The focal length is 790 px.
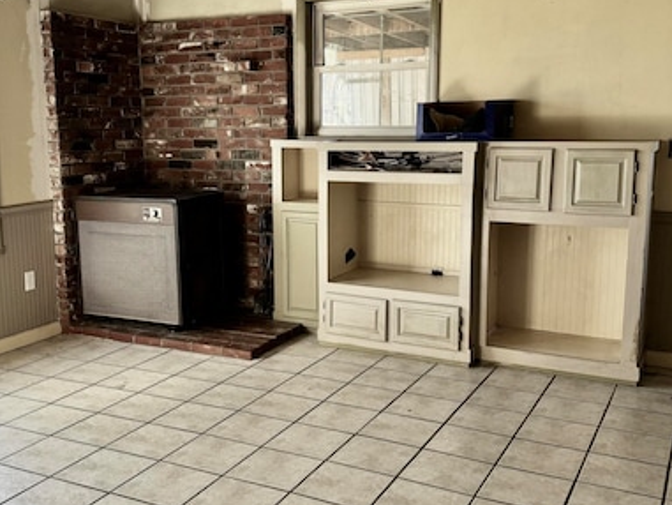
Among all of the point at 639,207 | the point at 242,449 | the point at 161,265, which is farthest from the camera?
the point at 161,265

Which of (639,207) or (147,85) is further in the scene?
(147,85)

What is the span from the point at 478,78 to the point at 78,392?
2.90 m

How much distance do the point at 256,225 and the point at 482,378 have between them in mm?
1894

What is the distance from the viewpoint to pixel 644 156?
13.4ft

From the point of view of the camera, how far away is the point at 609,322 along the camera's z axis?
4.69 metres

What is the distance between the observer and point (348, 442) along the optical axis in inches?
139

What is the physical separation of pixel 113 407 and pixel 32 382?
2.21 feet

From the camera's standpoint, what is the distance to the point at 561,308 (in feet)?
15.8

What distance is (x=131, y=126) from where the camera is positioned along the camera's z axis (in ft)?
18.4

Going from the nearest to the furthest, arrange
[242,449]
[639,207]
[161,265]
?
[242,449], [639,207], [161,265]

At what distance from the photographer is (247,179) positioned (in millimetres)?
5423

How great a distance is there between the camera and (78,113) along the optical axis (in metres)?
5.14

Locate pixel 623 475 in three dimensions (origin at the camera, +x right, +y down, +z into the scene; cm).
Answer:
(114, 89, 326)

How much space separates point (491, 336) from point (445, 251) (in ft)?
2.00

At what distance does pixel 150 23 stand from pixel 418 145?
7.60ft

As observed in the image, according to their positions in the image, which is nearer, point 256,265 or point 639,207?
point 639,207

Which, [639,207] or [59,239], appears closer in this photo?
[639,207]

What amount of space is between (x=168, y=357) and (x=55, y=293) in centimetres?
104

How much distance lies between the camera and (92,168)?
17.4ft

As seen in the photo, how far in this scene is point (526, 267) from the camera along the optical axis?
4.85m

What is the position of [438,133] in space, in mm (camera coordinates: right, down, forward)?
(577, -677, 4562)

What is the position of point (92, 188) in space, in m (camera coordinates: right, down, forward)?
(-1.66, -0.44, 5.31)
